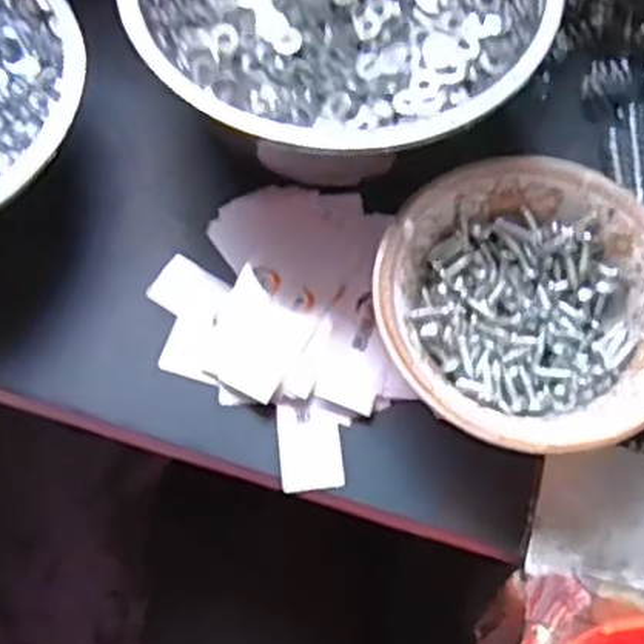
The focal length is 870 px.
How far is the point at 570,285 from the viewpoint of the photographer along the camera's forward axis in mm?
364

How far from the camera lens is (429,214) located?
356 mm

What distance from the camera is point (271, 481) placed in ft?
1.16

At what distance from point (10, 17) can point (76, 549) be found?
1.979 feet

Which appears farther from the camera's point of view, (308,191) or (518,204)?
(308,191)

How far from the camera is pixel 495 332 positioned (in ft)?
1.15

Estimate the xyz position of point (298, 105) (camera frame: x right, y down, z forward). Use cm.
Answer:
(-1.0, -8.9, 35.3)

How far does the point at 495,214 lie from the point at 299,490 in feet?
0.46

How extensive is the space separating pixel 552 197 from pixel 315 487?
0.509ft

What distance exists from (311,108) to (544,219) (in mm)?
110

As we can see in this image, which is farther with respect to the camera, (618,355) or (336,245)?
(336,245)

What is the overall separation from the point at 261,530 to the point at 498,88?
0.26m

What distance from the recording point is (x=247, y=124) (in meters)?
0.35

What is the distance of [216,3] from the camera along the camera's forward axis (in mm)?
377

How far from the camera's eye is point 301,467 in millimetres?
354

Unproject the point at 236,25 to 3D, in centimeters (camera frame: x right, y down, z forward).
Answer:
(-3.7, -12.9, 37.1)

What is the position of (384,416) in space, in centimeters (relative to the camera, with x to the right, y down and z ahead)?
(2.6, 3.9, 36.3)

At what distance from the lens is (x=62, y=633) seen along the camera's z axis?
839mm

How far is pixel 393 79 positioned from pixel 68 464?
653 millimetres

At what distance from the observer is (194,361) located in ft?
1.22
